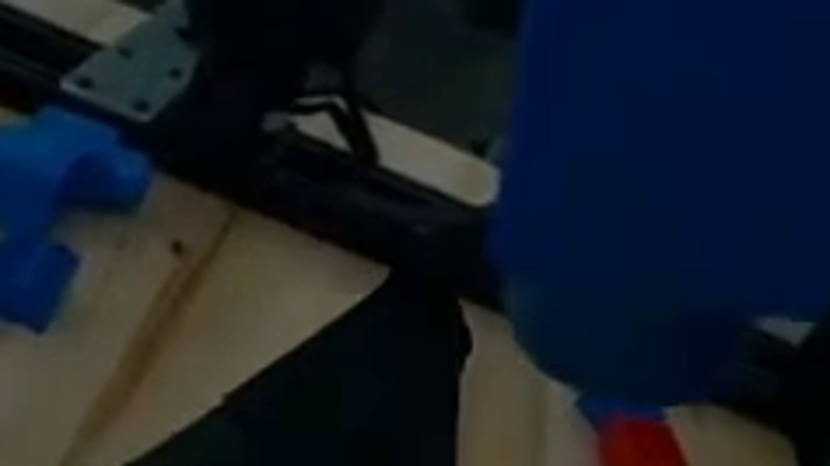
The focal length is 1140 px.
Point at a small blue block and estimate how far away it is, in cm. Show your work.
Pixel: (26, 271)
Endpoints: (8, 319), (36, 236)
Size in pixels = √((36 − 8)² + (319 − 236)²) = 88 px
True size ≈ 3.4 cm
Distance = focal length × true size ÷ size in pixels = 1140 × 3.4 ÷ 88 = 44.0 cm
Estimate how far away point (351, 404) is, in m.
0.07
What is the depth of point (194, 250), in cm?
54.7
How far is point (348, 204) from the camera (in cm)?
60.5
